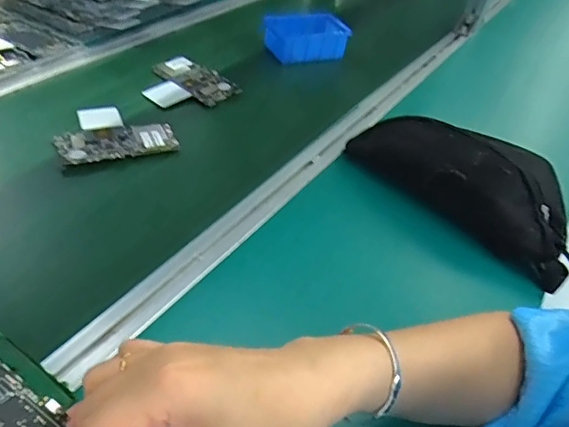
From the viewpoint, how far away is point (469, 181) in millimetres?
563

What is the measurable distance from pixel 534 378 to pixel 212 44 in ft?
2.922

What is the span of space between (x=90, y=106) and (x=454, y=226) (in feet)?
1.774

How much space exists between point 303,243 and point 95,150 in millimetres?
306

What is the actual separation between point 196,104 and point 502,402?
0.585m

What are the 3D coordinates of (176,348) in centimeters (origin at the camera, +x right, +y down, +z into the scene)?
(-5.3, 6.6, 23.0)

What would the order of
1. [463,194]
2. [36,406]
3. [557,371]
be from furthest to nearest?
[463,194]
[557,371]
[36,406]

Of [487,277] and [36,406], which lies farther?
[487,277]

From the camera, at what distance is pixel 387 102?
2.941 feet

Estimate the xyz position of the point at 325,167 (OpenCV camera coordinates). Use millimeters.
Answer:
(56, -64, 654)

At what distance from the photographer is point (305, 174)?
654mm

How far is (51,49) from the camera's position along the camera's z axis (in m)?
0.772

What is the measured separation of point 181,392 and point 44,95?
64.0 centimetres

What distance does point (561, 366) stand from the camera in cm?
29.9

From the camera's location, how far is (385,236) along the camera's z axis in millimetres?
604

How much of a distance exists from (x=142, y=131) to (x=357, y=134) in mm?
301

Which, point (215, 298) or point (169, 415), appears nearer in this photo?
point (169, 415)

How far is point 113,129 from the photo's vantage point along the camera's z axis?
0.653 m

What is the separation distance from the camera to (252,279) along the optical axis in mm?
705

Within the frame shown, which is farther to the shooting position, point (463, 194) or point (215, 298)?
point (215, 298)

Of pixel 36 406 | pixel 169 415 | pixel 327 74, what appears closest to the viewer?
pixel 169 415

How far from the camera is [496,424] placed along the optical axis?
1.073ft

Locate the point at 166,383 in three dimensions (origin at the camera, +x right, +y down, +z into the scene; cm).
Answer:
(-5.3, 7.6, 21.0)
